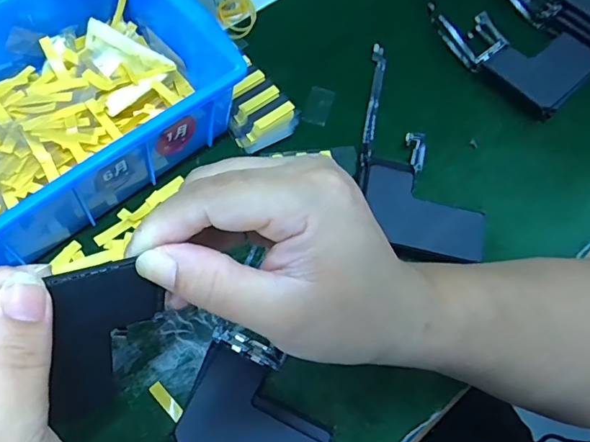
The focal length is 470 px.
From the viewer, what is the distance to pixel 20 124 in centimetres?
27.5

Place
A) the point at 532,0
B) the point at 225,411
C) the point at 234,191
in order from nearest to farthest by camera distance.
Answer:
the point at 234,191, the point at 225,411, the point at 532,0

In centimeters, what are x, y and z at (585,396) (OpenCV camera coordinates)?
(14.0, 8.8, 24.6)

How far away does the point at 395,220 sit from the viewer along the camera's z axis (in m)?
0.314

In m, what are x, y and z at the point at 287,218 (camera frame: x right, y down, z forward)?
(-0.004, 0.000, 0.155)

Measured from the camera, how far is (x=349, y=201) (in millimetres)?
162

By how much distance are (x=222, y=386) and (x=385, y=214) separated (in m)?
0.151

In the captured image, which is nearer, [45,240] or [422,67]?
[45,240]

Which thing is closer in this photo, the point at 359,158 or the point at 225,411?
the point at 225,411

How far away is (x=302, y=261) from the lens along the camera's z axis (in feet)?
0.526

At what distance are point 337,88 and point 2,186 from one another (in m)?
0.244

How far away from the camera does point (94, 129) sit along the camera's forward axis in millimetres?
286

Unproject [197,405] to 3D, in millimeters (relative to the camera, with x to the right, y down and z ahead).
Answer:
(-53, 99, 239)

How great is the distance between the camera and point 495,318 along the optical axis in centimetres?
20.5

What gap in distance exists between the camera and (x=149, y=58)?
312 millimetres

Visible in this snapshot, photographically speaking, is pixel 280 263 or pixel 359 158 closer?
pixel 280 263

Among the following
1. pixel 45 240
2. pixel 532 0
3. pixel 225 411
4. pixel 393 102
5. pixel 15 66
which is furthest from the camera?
pixel 532 0

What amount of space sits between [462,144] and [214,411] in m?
0.258

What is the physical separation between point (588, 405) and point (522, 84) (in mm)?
233

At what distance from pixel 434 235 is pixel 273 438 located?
0.159 meters

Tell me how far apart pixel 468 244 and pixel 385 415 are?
118mm

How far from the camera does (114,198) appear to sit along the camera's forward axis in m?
0.297

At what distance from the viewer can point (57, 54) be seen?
311 mm
